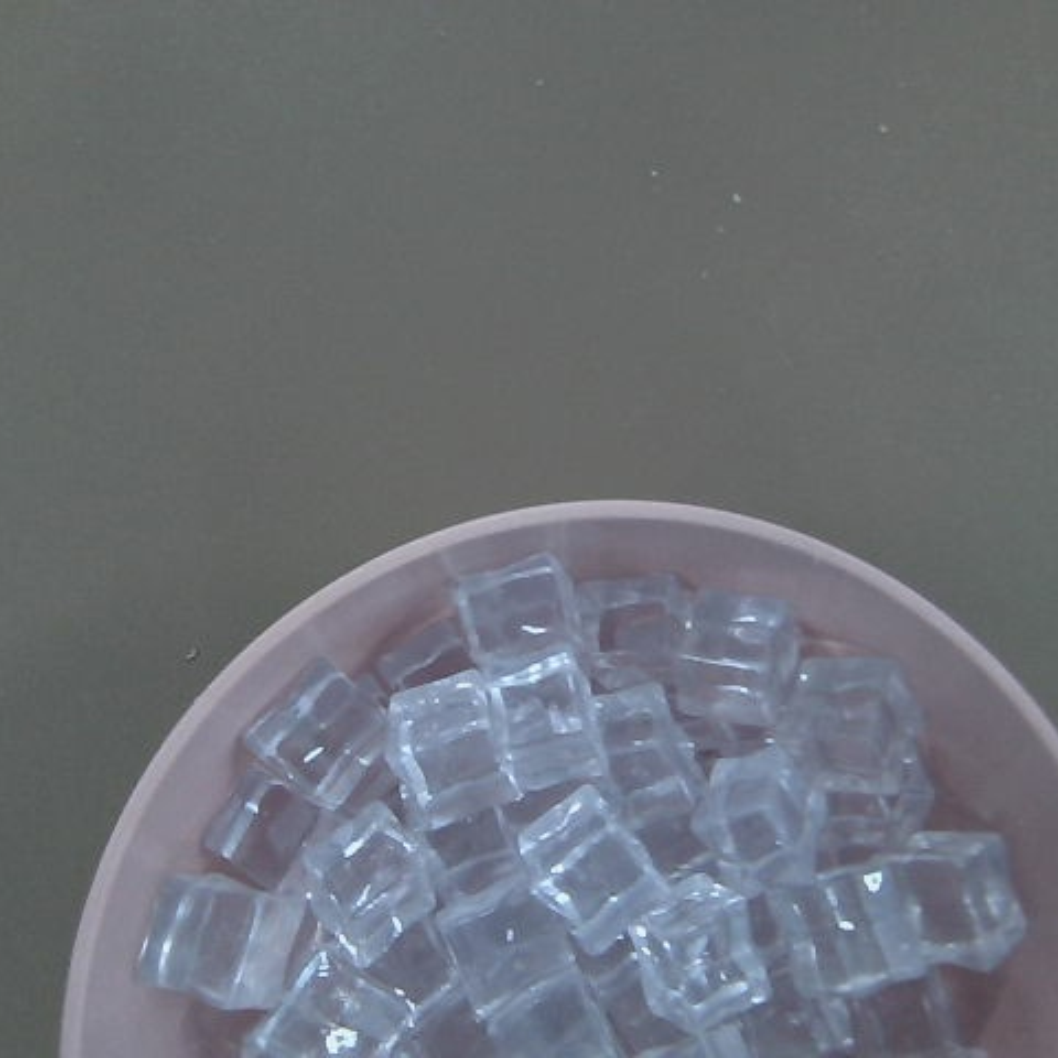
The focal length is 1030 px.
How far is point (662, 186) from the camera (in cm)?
30.0
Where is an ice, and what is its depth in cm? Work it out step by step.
Location: (223, 935)
Edge pixels: (151, 922), (286, 960)
Apparent span = √((286 - 151)² + (960 - 922)²) = 140 px
Real span ≈ 2.9 cm
Depth = focal length · real span / apparent span = 1030 · 2.9 / 140 = 21.3 cm
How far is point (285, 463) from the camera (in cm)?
29.0
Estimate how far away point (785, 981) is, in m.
0.219
